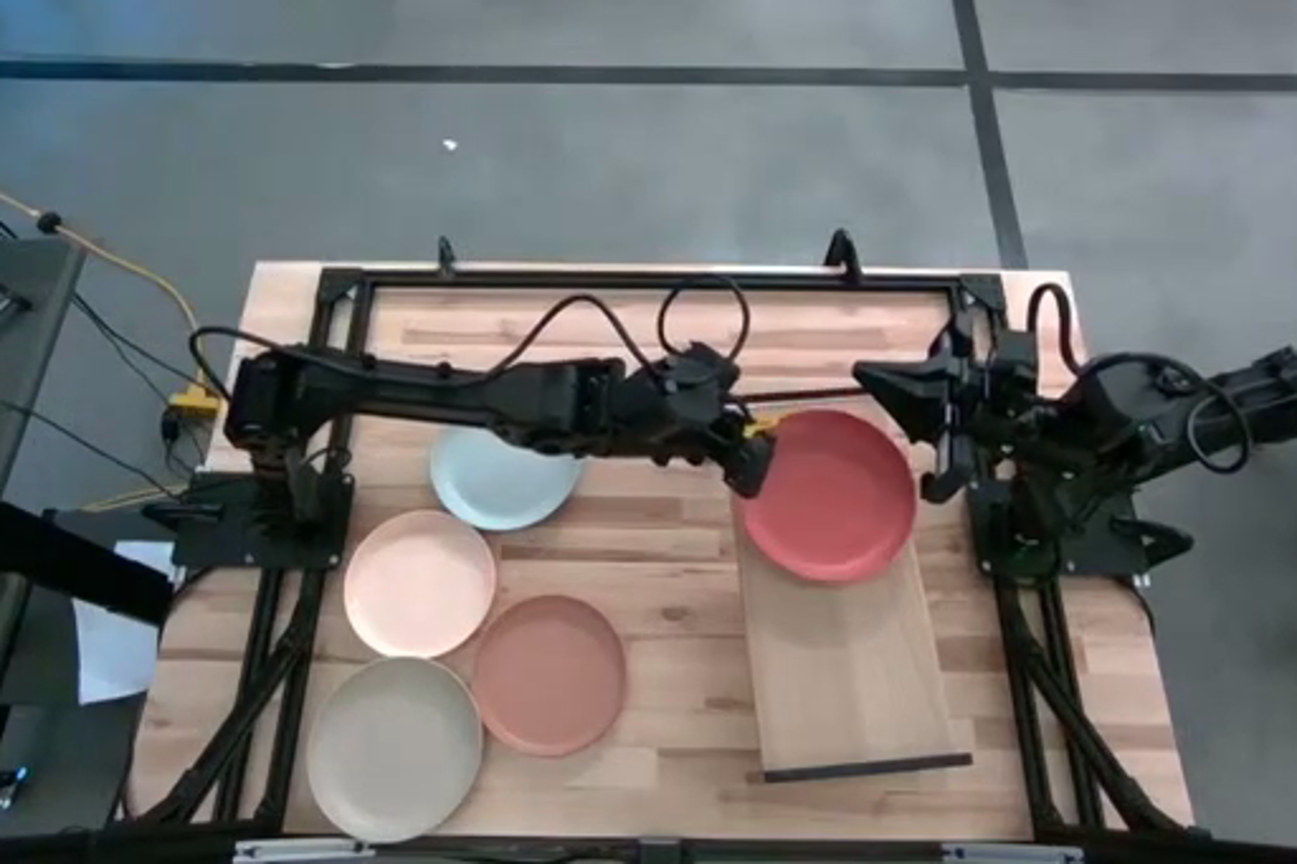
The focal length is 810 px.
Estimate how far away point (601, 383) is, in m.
0.70
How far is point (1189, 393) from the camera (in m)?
0.70
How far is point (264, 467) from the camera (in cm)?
80.4
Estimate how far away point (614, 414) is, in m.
0.69
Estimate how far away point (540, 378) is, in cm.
69.4
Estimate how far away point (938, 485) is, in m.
0.62
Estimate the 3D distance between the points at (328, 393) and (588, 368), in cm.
21.7
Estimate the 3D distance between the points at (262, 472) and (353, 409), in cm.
21.5
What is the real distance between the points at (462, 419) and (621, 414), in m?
0.14
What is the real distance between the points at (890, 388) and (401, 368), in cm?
40.8
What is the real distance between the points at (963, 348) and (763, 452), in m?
0.20
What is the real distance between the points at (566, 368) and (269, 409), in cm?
25.3
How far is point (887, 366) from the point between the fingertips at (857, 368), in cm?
2.5
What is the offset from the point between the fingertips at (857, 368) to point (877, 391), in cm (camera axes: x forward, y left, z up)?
-0.2, -1.7, -1.9
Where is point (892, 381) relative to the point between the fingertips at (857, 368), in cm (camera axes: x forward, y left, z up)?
-1.4, -2.6, -1.1
